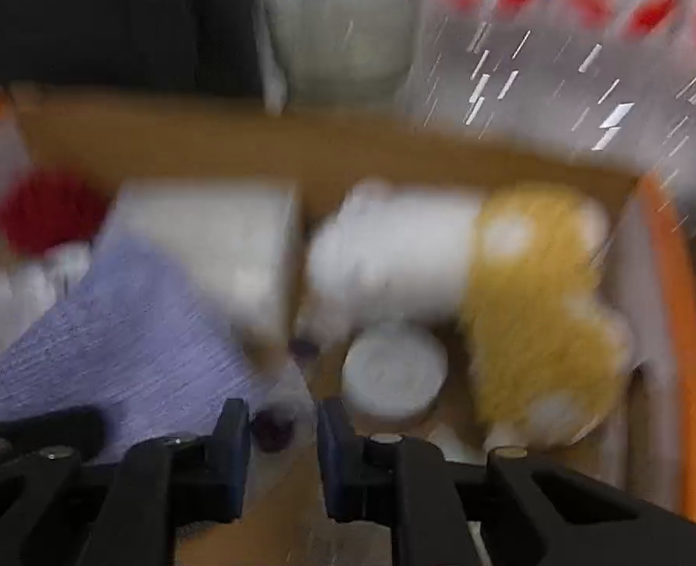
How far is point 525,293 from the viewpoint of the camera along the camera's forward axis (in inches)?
7.64

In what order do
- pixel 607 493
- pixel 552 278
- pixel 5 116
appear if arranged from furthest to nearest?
pixel 5 116, pixel 552 278, pixel 607 493

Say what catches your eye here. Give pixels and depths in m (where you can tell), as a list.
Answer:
- small round white lid [393,369]: 0.213 m
- small clear packet [277,428]

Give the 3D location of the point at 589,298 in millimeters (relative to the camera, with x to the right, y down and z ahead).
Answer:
(87, 6, 195)

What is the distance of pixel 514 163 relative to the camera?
229 millimetres

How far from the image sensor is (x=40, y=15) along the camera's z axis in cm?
22.2

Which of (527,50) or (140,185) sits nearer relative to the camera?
(527,50)

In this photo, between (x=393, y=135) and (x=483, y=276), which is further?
(x=393, y=135)

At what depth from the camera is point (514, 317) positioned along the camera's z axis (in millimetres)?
191

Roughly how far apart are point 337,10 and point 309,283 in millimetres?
157

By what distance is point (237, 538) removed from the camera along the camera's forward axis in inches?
7.39

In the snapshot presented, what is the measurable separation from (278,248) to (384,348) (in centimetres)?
5.8

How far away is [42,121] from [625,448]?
0.30 metres

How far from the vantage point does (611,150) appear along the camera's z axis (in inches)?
9.94

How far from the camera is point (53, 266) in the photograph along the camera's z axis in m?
0.24

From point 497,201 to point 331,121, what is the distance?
0.07 m

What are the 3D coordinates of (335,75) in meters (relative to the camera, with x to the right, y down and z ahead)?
(-0.005, -0.109, 0.290)

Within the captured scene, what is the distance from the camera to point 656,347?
173mm
